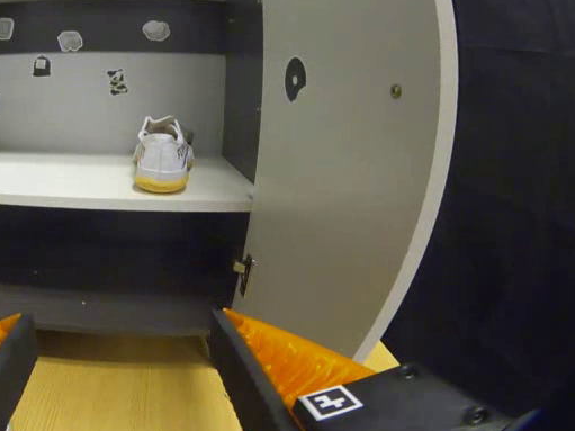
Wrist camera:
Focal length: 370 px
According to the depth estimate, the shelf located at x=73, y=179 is forty-one centimetres from the camera.
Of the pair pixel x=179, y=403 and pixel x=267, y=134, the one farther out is pixel x=179, y=403.
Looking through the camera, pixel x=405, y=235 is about twenty centimetres away.
